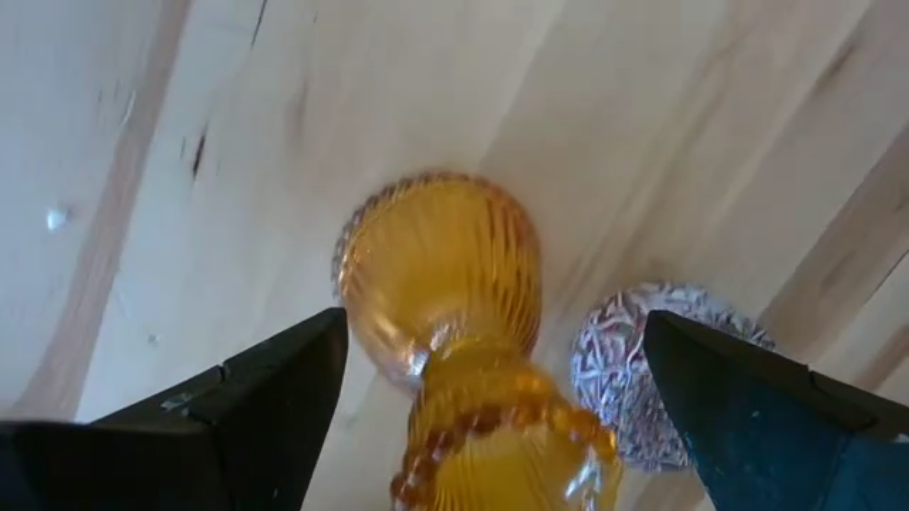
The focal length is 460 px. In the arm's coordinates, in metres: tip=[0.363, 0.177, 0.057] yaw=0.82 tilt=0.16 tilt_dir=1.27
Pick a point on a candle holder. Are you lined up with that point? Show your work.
Candle holder: pixel (436, 254)
Where the gripper would land: (500, 340)
Offset right in the image: about -0.013 m
Offset up in the image: about 0.017 m
Image right, in the arm's axes = (cos(yaw), sin(yaw)) = (cos(0.82), sin(0.82)) = (0.682, 0.731)
Image up, in the arm's axes = (-sin(yaw), cos(yaw)) = (-0.731, 0.682)
Move = offset right * image right + offset up * image up = -0.013 * (0.682, 0.731) + 0.017 * (-0.731, 0.682) = (-0.021, 0.002) m
New position = tip + move = (0.363, 0.177) + (-0.021, 0.002) = (0.342, 0.179) m
Distance to move = sqrt((-0.021)^2 + 0.002^2) = 0.021 m
Lined up (within 0.02 m)? 0.021 >= 0.02, so no
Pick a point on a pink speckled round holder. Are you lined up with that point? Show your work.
Pink speckled round holder: pixel (611, 369)
Where the gripper would land: (500, 340)
Offset right in the image: about 0.040 m
Offset up in the image: about -0.023 m
Image right, in the arm's axes = (cos(yaw), sin(yaw)) = (cos(0.82), sin(0.82)) = (0.682, 0.731)
Image up, in the arm's axes = (-sin(yaw), cos(yaw)) = (-0.731, 0.682)
Move = offset right * image right + offset up * image up = 0.040 * (0.682, 0.731) + (-0.023) * (-0.731, 0.682) = (0.044, 0.014) m
New position = tip + move = (0.363, 0.177) + (0.044, 0.014) = (0.407, 0.191) m
Distance to move = sqrt(0.044^2 + 0.014^2) = 0.046 m
Lined up (within 0.02 m)? 0.046 >= 0.02, so no
